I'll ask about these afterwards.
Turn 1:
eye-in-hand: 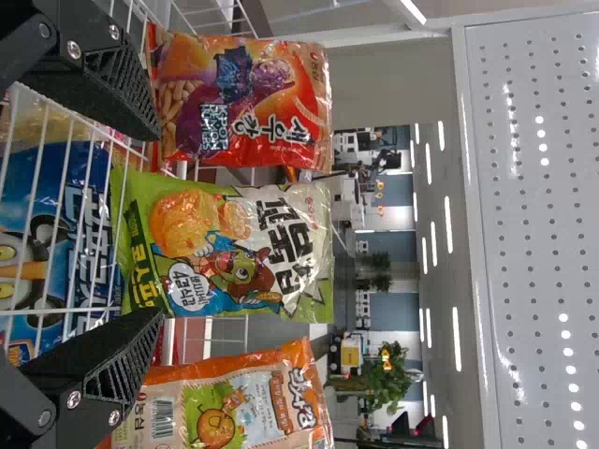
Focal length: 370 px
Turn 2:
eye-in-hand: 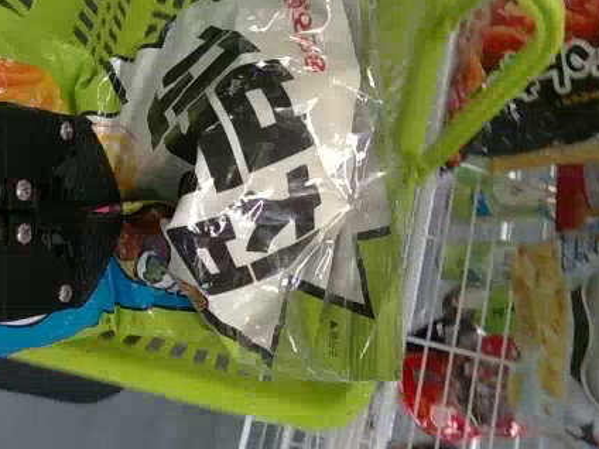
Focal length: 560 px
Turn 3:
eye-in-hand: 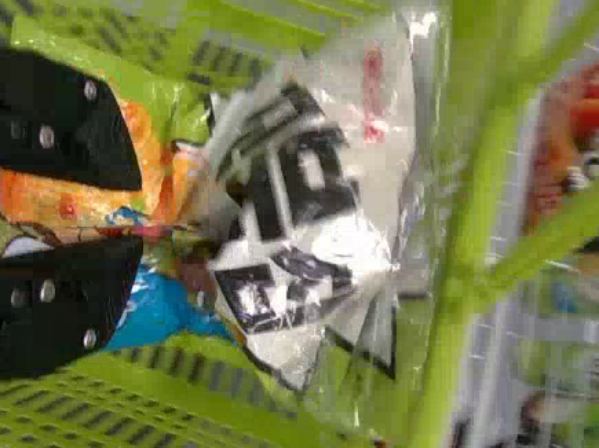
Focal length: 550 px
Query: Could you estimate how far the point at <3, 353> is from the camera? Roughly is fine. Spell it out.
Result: Five inches
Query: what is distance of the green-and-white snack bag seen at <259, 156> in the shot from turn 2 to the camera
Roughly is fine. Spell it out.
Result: Six inches
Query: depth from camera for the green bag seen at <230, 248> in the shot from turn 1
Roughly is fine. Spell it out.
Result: Fifteen inches
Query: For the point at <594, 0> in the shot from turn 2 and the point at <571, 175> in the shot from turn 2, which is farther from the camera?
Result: The point at <571, 175> in the shot from turn 2
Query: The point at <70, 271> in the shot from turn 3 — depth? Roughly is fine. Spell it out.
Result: Five inches
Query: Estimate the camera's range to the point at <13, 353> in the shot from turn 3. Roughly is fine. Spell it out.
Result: Five inches
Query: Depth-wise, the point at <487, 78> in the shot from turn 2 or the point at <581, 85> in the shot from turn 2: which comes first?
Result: The point at <581, 85> in the shot from turn 2
